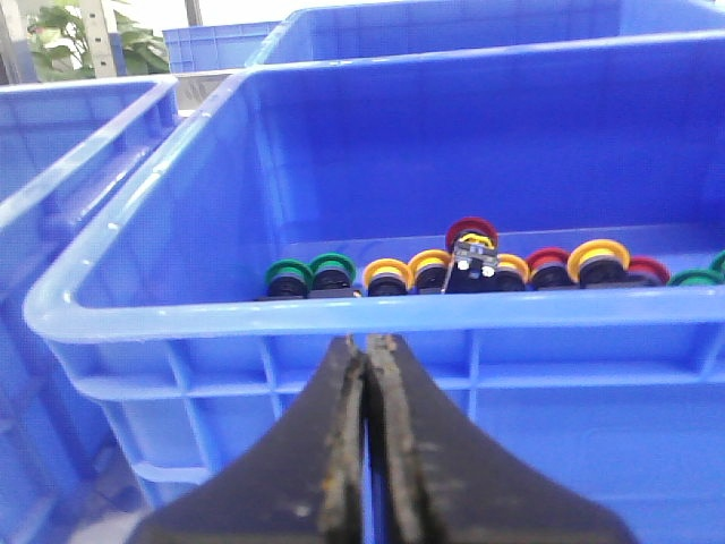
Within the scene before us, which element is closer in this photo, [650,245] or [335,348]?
[335,348]

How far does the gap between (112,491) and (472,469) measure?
0.297 meters

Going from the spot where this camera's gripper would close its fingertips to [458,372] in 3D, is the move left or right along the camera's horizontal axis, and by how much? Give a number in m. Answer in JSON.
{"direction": "right", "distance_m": 0.031}

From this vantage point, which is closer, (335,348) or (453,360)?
(335,348)

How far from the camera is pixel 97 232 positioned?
22.5 cm

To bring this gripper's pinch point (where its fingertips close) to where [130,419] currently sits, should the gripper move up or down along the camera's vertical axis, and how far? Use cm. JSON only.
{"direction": "down", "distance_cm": 2.8}

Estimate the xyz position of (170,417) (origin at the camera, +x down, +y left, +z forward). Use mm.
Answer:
(60, 69, 201)

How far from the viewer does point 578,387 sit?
185 mm

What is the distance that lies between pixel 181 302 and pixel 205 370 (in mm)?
104

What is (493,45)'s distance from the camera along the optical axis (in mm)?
693

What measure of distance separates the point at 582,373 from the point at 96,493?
26.0 cm

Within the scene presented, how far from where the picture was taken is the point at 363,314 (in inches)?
6.70

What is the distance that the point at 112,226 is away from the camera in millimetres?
231

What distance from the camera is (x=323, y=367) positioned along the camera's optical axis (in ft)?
0.321

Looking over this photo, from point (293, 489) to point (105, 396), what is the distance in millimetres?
151

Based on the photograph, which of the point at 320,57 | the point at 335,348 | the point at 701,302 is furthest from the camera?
the point at 320,57

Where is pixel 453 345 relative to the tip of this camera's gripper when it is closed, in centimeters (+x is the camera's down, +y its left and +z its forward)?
(-0.3, -2.9, 6.1)

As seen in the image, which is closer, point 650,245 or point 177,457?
point 177,457

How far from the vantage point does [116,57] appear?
3.319 feet

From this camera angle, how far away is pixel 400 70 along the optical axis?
1.388 feet

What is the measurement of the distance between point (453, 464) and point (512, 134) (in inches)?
16.13

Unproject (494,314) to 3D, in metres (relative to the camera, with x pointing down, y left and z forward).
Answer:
(0.019, -0.039, 0.166)

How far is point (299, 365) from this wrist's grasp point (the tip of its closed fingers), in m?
0.073

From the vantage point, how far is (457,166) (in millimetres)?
462

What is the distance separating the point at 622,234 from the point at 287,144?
0.296m

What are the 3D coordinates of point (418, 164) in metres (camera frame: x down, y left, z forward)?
(-0.070, -0.046, 0.464)

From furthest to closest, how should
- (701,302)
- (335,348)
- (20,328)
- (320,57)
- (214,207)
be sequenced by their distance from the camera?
1. (320,57)
2. (214,207)
3. (20,328)
4. (701,302)
5. (335,348)
